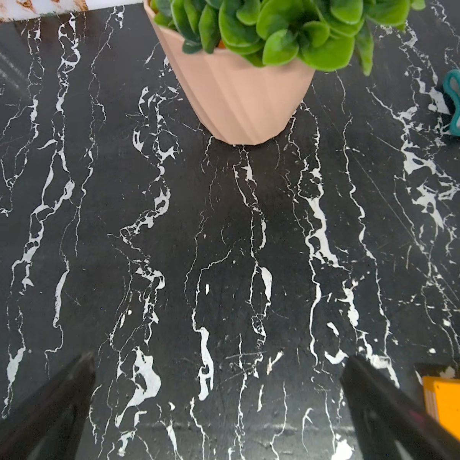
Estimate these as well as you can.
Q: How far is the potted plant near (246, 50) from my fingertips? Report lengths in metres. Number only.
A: 0.137
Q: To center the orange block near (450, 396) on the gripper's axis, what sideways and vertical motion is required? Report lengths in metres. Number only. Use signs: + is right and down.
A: [0.163, 0.097]
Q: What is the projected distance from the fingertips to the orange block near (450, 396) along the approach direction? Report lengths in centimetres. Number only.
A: 4.9
